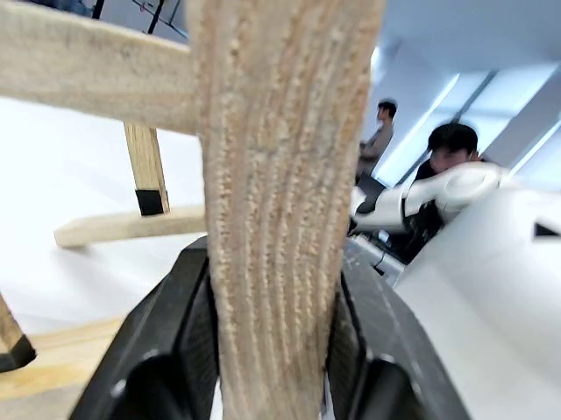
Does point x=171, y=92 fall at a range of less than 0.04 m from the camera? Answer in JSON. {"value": false}
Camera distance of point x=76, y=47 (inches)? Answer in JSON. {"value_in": 2.4}
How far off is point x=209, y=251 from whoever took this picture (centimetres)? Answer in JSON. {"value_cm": 6.1}
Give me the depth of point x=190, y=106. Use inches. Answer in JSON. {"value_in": 2.7}
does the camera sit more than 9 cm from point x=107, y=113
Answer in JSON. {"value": false}
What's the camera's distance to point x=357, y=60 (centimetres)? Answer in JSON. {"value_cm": 5.6}
